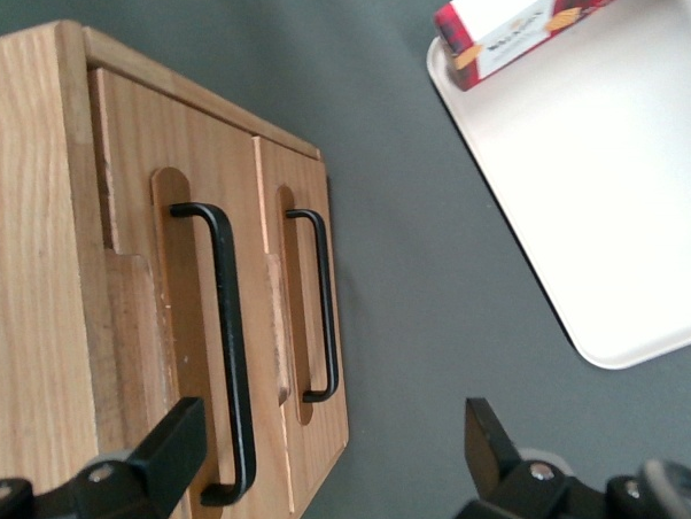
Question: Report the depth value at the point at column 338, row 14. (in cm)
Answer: 49.2 cm

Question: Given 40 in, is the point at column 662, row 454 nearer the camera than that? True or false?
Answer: true

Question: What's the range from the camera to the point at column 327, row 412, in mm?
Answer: 448 mm

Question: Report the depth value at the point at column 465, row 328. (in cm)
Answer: 47.3 cm

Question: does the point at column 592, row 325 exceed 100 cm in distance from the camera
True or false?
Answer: false

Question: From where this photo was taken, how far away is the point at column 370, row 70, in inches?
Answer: 19.1 in

